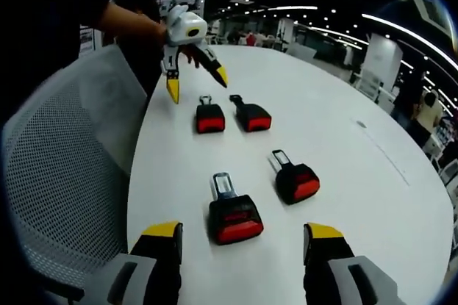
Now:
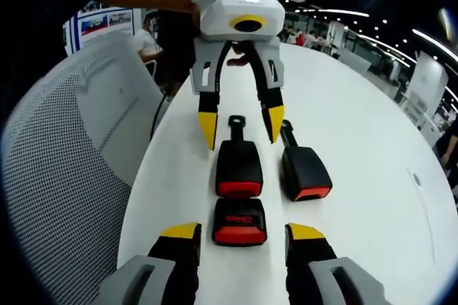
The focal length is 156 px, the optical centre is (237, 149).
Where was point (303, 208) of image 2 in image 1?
[256, 135]
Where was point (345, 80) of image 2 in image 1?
[290, 67]
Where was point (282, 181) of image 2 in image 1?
[239, 124]
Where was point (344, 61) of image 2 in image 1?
[293, 53]
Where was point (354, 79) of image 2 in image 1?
[300, 65]
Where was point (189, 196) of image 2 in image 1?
[179, 139]
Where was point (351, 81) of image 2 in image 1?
[295, 67]
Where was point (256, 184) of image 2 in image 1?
[221, 119]
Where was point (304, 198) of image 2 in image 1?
[255, 129]
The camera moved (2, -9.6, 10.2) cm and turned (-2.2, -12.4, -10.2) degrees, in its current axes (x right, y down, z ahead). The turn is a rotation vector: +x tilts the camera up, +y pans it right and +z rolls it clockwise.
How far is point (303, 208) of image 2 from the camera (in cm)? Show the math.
Same point in image 1: (256, 135)
Lens distortion: too large to triangulate
Depth ≈ 17.0 cm
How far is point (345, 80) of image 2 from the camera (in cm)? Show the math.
Same point in image 1: (290, 67)
Lens distortion: too large to triangulate
Depth ≈ 58.3 cm
